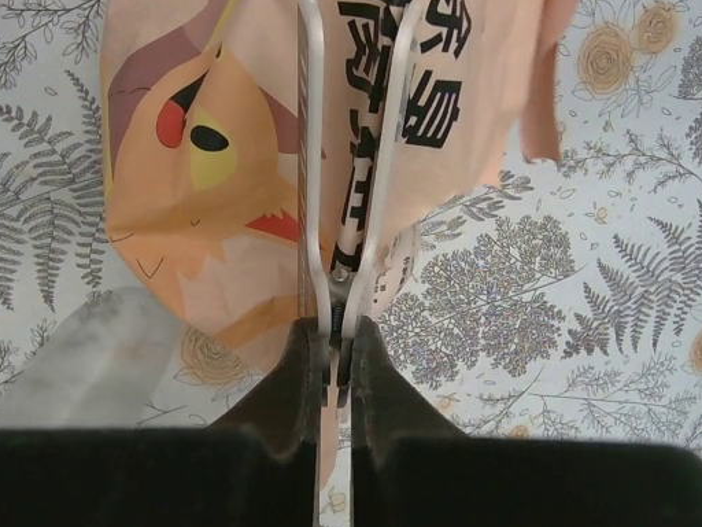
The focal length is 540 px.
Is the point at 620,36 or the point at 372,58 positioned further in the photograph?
the point at 620,36

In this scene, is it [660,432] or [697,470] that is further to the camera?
[660,432]

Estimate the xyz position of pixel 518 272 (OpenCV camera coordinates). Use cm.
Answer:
(10.5, 0.6, 33.7)

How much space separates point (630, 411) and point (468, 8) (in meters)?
0.363

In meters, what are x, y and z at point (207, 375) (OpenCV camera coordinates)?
(-0.077, 0.060, 0.289)

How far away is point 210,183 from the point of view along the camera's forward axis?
161 mm

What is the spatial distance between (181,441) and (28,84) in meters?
0.255

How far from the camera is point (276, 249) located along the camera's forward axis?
0.597ft

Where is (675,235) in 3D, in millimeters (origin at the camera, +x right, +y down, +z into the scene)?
(224, -19, 371)

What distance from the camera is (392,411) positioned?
0.086m

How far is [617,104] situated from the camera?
1.091 ft

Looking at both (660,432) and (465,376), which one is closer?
(465,376)

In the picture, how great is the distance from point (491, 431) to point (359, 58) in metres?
0.302

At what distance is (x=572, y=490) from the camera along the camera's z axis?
0.106 feet

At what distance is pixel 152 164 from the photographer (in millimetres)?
173

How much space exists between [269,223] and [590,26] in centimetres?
24.9

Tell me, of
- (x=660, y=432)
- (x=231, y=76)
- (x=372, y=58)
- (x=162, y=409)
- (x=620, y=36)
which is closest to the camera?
(x=372, y=58)

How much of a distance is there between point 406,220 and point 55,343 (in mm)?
198

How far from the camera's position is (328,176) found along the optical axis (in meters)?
0.129

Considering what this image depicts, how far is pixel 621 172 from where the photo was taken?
0.345 meters

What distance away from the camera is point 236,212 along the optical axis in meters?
0.173

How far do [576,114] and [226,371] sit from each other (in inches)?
9.99

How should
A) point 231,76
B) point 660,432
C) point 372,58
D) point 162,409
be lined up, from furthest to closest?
point 660,432 > point 162,409 > point 231,76 > point 372,58
